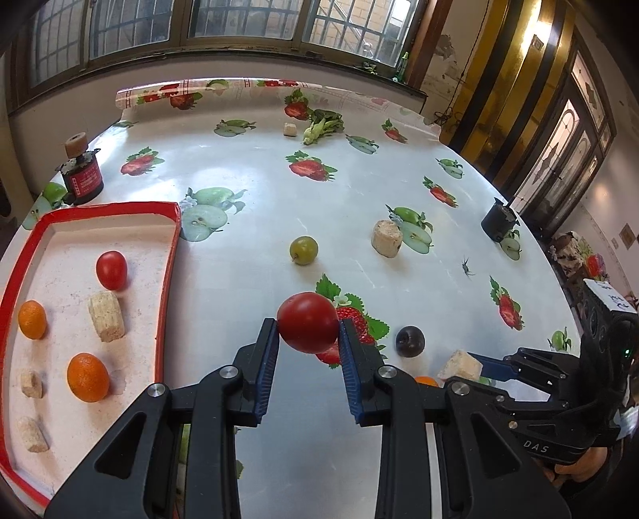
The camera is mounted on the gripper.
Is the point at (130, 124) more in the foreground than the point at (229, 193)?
no
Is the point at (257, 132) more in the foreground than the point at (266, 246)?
no
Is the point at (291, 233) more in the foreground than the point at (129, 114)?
yes
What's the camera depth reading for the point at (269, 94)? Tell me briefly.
Looking through the camera, the point at (269, 94) is about 0.460 m away.
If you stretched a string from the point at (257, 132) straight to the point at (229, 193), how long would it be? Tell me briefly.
The Euclidean distance from the point at (257, 132) to the point at (229, 193) measures 0.204 m.
